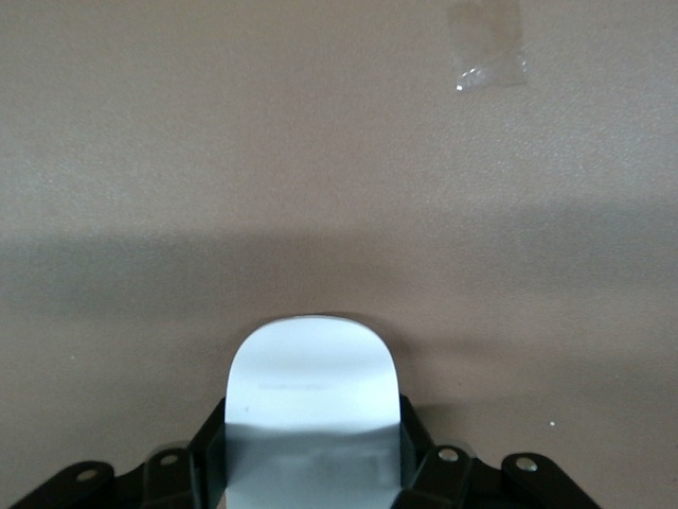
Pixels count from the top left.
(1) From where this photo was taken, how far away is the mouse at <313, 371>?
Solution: 13.4 centimetres
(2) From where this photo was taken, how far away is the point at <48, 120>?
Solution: 14.4 centimetres
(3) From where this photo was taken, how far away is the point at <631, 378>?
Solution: 14.8 centimetres
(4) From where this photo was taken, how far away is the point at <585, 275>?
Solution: 14.5 centimetres
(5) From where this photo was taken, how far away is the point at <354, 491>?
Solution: 12.8 centimetres
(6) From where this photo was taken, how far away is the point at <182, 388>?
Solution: 15.3 centimetres
